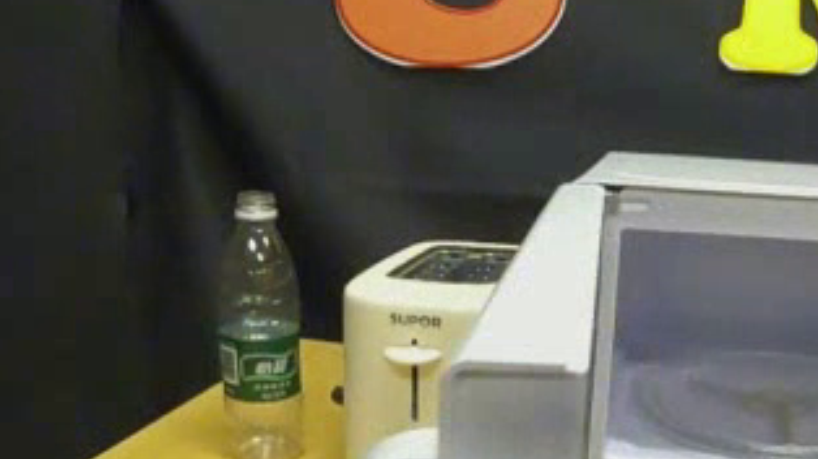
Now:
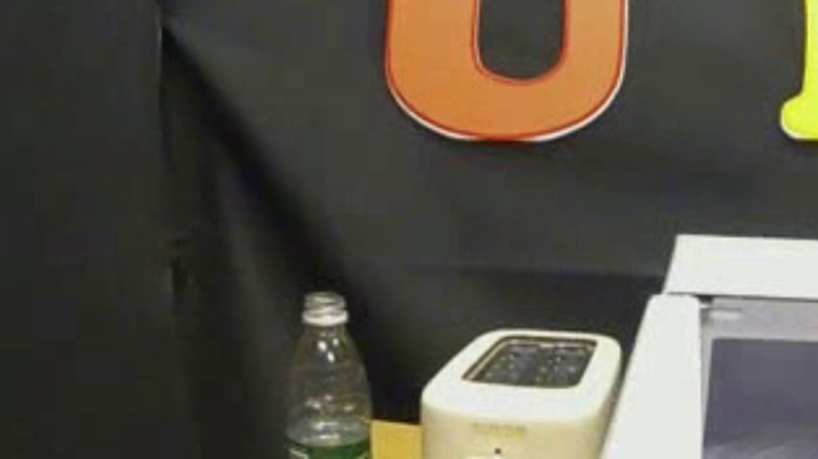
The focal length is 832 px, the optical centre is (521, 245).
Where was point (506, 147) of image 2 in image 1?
[449, 74]
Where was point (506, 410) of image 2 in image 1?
[425, 302]
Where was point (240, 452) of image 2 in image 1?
[186, 370]
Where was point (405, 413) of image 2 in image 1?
[333, 320]
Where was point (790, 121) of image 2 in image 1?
[728, 53]
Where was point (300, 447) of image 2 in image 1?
[230, 342]
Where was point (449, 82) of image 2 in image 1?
[395, 11]
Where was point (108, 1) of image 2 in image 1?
out of view
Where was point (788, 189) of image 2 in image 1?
[725, 121]
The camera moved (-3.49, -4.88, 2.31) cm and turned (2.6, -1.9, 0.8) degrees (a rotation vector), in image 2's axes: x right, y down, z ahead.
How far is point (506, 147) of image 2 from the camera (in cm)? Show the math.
Same point in image 1: (449, 74)
Lens distortion: too large to triangulate
Depth ≈ 88.6 cm
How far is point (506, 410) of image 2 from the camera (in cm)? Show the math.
Same point in image 1: (425, 302)
Lens distortion: too large to triangulate
Depth ≈ 49.0 cm
